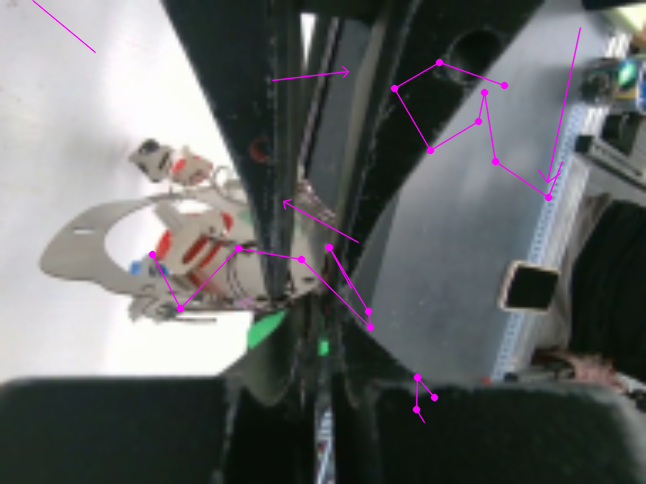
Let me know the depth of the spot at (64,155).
30.7cm
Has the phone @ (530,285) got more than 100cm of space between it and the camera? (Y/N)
N
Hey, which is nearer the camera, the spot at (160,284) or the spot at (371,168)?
the spot at (371,168)
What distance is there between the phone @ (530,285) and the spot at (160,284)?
69.8cm
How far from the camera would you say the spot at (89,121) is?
31.0cm
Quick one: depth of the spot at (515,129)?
61.2cm
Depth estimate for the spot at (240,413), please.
3.6cm
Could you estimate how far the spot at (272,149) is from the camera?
8.7cm
